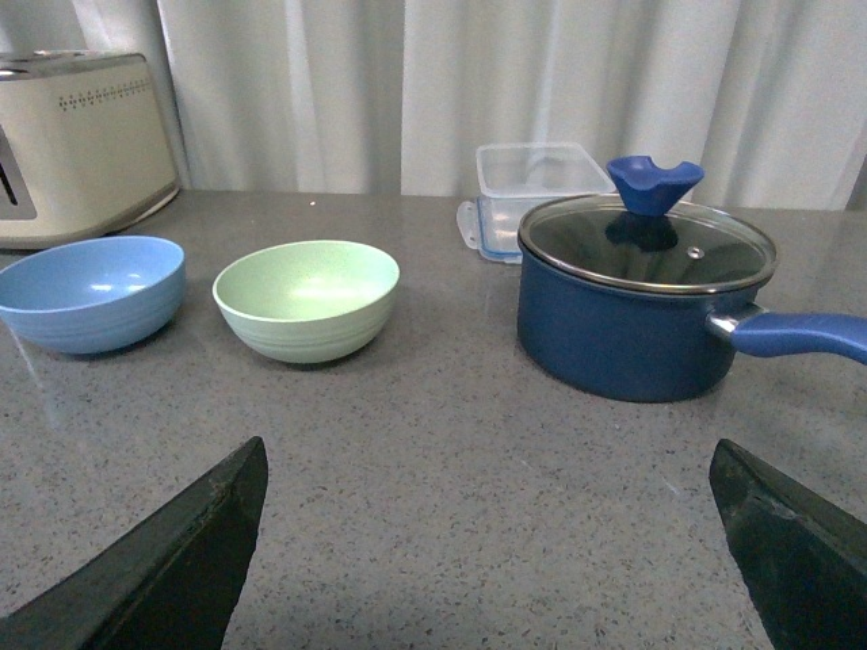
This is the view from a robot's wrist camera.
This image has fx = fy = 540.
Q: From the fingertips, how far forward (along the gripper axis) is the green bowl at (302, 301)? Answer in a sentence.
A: The forward offset of the green bowl at (302, 301) from the gripper's fingertips along the approach axis is 32.0cm.
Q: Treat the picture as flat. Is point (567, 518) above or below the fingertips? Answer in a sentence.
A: Point (567, 518) appears below the fingertips in the picture.
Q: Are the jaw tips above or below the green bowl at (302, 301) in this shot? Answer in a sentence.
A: In the shot, the jaw tips are below the green bowl at (302, 301).
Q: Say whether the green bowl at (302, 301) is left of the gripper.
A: yes
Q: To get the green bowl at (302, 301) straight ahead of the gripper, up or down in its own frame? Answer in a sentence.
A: In the gripper's own frame, pointing straight at the green bowl at (302, 301) requires the gripper to move down.
